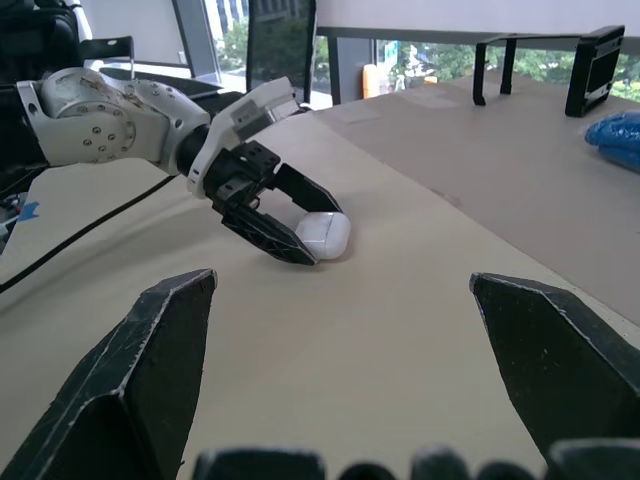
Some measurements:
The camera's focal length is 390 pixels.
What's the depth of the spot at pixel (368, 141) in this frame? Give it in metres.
About 0.472 m from the camera.

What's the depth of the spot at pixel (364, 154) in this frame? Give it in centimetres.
It's roughly 44.0 cm from the lens.

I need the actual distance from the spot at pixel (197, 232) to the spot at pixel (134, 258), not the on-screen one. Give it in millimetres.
Approximately 54 mm.

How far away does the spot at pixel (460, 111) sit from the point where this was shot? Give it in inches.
Estimated at 21.0 in.

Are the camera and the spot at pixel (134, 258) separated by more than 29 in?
nope

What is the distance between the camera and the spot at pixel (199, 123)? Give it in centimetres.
I'd say 30.9 cm.

